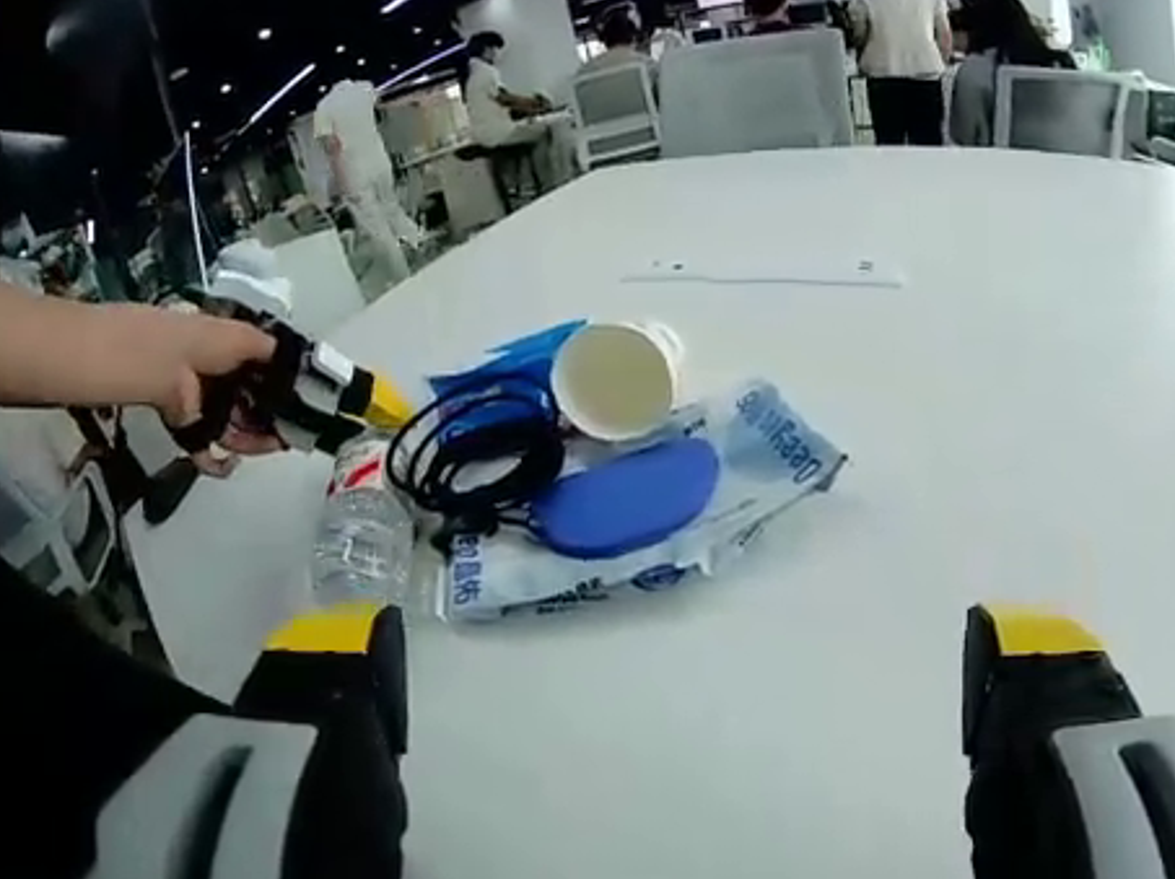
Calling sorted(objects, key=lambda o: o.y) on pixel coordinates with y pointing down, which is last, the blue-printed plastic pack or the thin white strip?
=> the blue-printed plastic pack
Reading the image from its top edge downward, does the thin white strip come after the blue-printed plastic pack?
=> no
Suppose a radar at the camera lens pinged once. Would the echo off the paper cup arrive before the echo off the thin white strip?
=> yes
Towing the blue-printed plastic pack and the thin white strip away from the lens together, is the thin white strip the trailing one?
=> no
